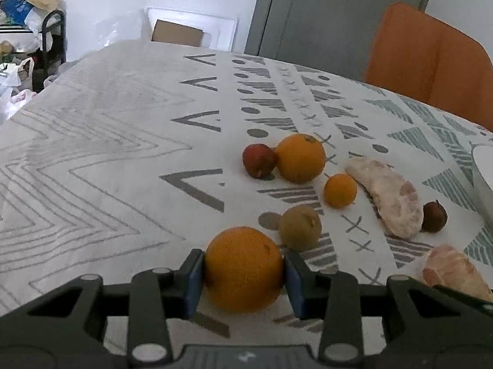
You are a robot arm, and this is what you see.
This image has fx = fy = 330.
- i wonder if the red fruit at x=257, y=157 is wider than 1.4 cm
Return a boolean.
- true
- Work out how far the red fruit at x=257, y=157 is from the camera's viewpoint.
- around 24 cm
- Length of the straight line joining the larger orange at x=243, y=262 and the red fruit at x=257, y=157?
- around 12 cm
